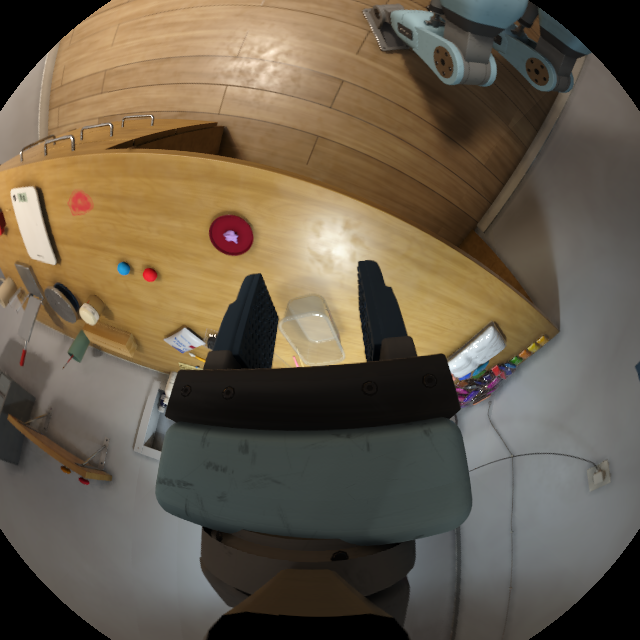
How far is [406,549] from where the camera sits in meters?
0.04

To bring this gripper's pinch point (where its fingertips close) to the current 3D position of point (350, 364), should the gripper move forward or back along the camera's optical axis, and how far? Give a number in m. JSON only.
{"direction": "back", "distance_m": 0.063}

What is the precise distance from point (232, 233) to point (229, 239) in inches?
0.41

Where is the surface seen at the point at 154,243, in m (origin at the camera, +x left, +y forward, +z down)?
(0.288, 0.313, -0.133)

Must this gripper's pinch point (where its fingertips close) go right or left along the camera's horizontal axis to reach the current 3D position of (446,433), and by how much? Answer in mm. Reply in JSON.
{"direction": "right", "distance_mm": 36}

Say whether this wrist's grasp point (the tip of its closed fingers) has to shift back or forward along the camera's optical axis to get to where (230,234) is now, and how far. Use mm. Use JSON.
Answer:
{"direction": "forward", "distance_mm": 175}

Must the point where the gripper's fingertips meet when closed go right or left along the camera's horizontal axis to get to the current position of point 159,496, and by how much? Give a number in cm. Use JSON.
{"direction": "left", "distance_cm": 4.5}

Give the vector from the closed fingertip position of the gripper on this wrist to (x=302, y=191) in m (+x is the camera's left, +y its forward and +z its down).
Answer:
(0.020, 0.140, -0.153)

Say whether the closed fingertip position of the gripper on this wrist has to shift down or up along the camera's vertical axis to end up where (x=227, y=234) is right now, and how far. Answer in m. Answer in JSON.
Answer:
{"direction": "up", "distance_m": 0.111}

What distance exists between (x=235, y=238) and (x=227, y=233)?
0.01 m

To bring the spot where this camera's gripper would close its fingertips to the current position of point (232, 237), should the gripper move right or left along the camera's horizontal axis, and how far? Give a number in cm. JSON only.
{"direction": "left", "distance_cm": 12.6}

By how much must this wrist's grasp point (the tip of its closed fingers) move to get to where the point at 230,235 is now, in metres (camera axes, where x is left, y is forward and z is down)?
(0.128, 0.175, -0.108)

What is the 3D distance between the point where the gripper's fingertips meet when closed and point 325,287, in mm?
272

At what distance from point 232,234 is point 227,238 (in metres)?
0.01

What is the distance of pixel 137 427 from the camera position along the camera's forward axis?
0.53m

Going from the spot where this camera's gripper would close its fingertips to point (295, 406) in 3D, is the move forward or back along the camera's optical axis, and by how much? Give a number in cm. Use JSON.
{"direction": "back", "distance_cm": 6.9}

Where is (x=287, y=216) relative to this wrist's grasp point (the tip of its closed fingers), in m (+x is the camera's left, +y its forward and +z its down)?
(0.042, 0.168, -0.129)

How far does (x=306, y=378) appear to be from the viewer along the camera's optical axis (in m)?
0.07

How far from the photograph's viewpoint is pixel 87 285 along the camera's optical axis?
366 mm

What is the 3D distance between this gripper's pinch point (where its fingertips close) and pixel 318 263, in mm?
242
